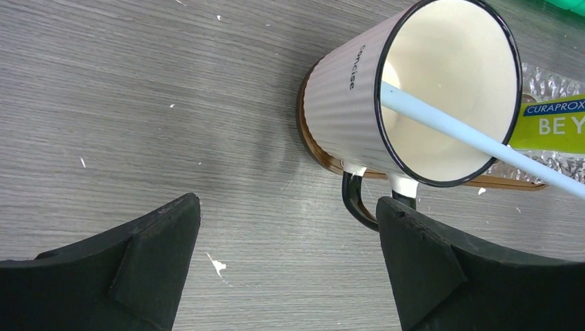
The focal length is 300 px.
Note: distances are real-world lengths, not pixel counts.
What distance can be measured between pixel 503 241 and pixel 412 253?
31.0 centimetres

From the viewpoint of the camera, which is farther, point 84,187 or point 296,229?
point 296,229

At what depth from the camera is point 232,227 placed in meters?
0.236

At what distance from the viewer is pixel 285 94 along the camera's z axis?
9.36 inches

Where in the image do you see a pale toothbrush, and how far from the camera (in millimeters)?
[469, 138], 146 millimeters

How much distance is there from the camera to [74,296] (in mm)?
64

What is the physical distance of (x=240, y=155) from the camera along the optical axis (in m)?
0.231

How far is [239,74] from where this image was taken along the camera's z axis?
0.225 metres

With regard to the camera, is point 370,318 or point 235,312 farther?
point 370,318

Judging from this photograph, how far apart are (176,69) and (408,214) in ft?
0.596

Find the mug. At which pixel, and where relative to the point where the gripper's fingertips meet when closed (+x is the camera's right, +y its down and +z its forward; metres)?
[345, 103], offset (0.029, -0.049, -0.003)

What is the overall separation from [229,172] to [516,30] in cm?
32.8

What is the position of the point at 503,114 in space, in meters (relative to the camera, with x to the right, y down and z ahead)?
(0.113, -0.028, 0.157)

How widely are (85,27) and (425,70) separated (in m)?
0.218

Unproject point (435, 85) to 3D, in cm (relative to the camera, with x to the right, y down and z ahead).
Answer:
(8.9, -5.1, 18.4)

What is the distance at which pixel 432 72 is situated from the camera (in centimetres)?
18.0

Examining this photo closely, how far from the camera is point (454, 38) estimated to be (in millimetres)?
160

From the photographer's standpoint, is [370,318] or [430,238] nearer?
[430,238]

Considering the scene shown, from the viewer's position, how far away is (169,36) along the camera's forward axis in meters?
0.207
